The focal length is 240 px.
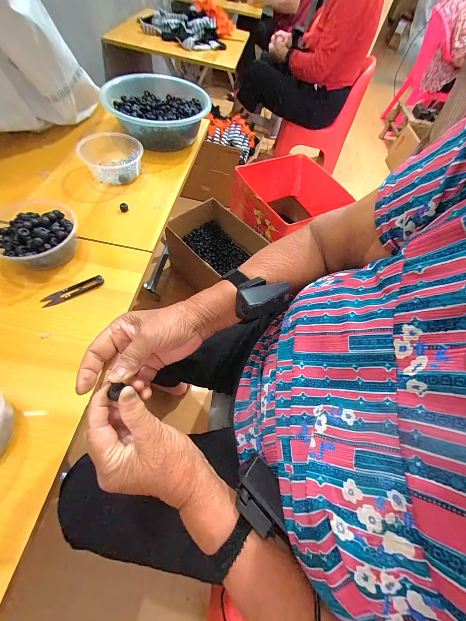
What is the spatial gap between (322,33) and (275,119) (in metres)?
0.717

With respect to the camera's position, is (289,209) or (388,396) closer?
(388,396)

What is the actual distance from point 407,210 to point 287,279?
0.135 metres

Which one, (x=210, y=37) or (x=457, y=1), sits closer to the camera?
(x=210, y=37)

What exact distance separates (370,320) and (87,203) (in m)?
0.611

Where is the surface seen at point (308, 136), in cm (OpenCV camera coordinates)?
(42.7, -98.4, 133.9)

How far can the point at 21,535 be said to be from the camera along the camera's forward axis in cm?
26.7

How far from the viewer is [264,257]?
0.302m

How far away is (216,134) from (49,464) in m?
1.261

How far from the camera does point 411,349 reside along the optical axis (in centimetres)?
15.4

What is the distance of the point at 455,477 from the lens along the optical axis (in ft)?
0.385

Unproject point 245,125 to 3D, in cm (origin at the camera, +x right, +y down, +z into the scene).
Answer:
(5.9, -84.6, 108.3)

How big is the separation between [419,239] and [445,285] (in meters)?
0.043

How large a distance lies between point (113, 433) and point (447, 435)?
0.252 metres

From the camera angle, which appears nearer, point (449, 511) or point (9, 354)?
point (449, 511)

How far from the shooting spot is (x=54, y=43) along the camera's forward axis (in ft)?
1.649

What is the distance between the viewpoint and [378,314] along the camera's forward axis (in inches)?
6.88

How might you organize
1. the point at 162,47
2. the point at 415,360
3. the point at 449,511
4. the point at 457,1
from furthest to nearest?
the point at 457,1
the point at 162,47
the point at 415,360
the point at 449,511

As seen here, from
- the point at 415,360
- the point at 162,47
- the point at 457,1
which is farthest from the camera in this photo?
the point at 457,1

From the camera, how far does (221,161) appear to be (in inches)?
43.74

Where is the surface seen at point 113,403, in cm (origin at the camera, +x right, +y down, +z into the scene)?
(-11.8, 9.2, 23.5)

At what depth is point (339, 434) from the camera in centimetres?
17.9

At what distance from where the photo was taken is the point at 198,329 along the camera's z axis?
275 millimetres
